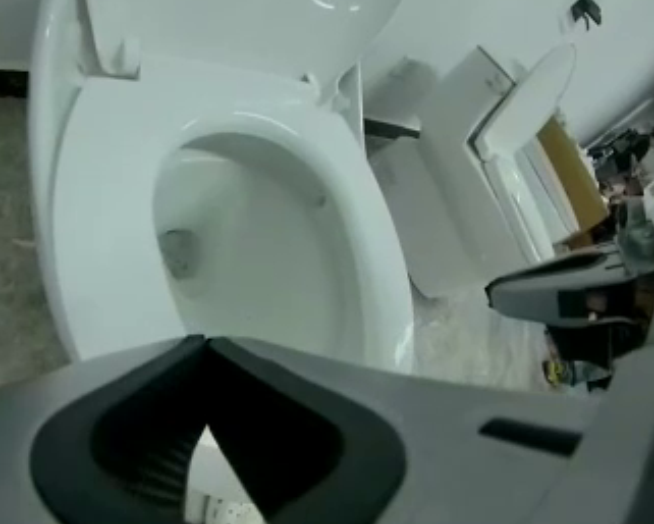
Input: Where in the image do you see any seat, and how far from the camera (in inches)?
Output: (361, 223), 14.9 inches
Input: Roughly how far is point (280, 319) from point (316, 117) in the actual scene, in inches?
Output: Approximately 10.8 inches
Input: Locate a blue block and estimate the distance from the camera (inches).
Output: Can't see any blue block
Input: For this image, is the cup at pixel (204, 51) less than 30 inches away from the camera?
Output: Not in view
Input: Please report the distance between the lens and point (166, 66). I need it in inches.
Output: Approximately 9.1 inches
